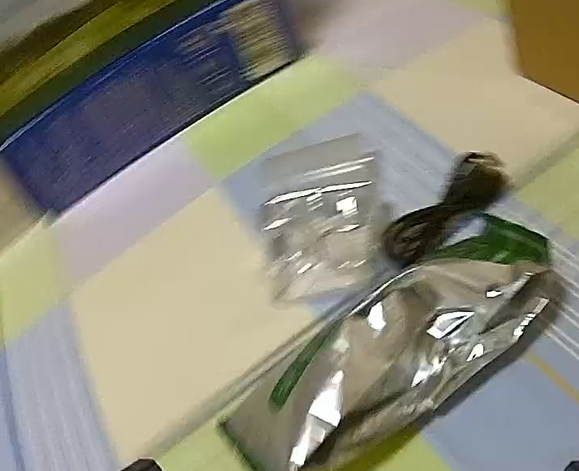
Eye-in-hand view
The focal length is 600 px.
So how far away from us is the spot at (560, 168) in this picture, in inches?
Estimated at 14.2 in.
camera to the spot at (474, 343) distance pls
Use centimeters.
Depth: 27.8 cm.
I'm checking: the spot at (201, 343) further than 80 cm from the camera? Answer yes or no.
no
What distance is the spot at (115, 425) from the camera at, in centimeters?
About 34.6 cm from the camera.
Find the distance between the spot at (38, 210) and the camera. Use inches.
Roughly 20.1 in.
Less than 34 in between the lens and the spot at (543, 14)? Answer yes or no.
yes
